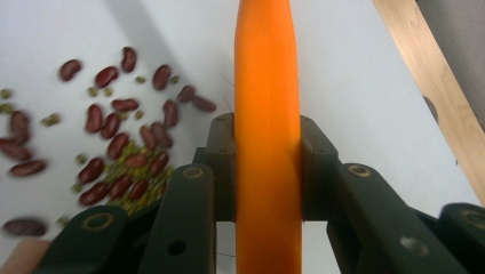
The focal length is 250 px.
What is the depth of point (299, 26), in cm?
20.3
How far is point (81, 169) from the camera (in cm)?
13.5
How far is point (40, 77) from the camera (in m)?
0.134
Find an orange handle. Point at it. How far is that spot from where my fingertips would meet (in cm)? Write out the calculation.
Where the fingertips would meet: at (261, 151), depth: about 11.2 cm
Orange handle: at (267, 114), depth: about 7.0 cm
Ahead = object depth - fingertip depth = 7.0 - 11.2 = -4.2 cm
Right of the fingertips: about -0.2 cm
Down from the fingertips: about -1.3 cm
Straight-line distance = sqrt(ahead^2 + right^2 + down^2) = sqrt((-4.2)^2 + (-0.2)^2 + (-1.3)^2) = 4.4 cm
